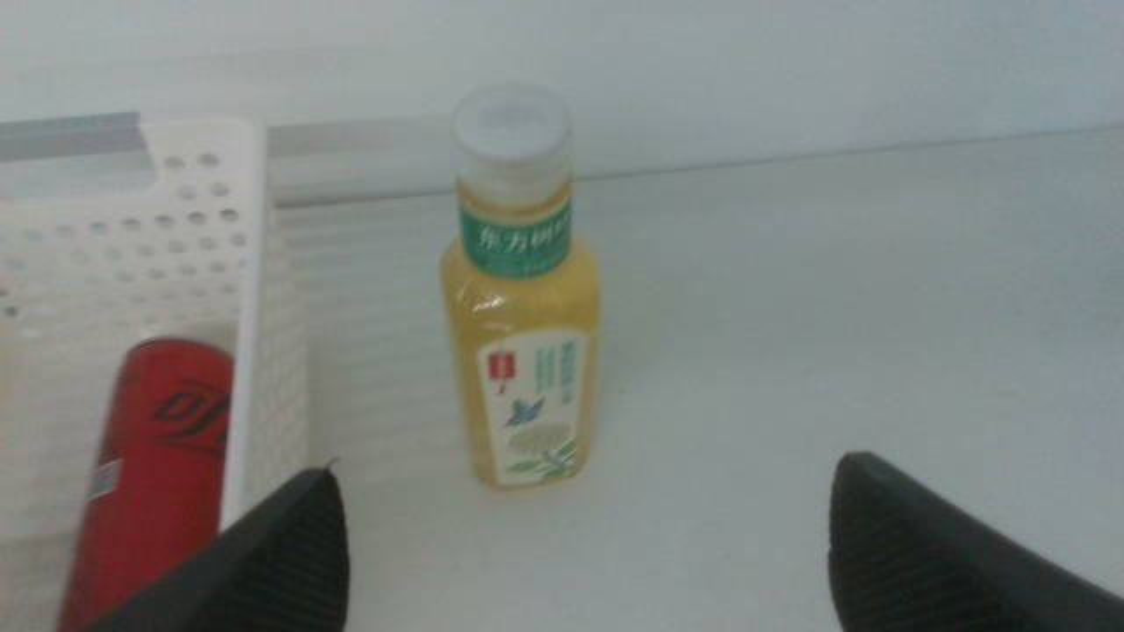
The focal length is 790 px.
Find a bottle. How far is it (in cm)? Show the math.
Location: (520, 287)
Edge pixels: (445, 296), (596, 272)
Apparent size = √((596 - 445)² + (296 - 272)²) = 153 px
Real size ≈ 5.8 cm
Depth = focal length × real size / apparent size = 790 × 5.8 / 153 = 29.9 cm
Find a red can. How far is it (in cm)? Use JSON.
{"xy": [150, 520], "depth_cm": 30.4}
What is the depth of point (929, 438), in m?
0.423
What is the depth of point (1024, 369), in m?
0.451
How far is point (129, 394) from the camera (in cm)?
36.2
